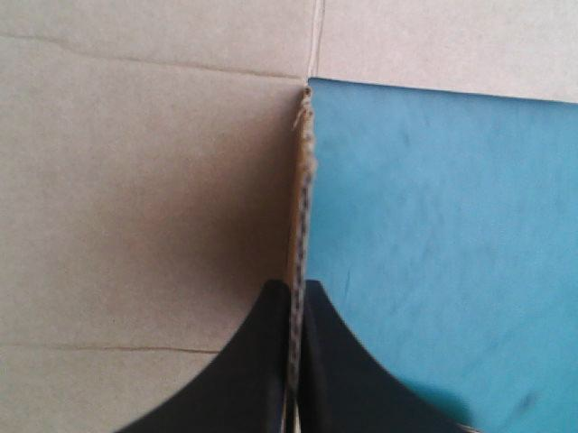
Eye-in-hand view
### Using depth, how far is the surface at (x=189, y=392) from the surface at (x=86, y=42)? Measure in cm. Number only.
11.4

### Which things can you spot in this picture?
I can see brown cardboard panels with creases, a flat blue surface and a dark shape at the bottom.

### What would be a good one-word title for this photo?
Cardboard

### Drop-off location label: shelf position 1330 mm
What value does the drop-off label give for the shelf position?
The label gives the shelf position as 1330 mm.

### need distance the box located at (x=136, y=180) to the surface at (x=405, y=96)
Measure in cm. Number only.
9.6

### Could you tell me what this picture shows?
It is a close-up of creased brown cardboard with an edge standing up towards the camera, beside a flat blue area, with a dark shape at the bottom.

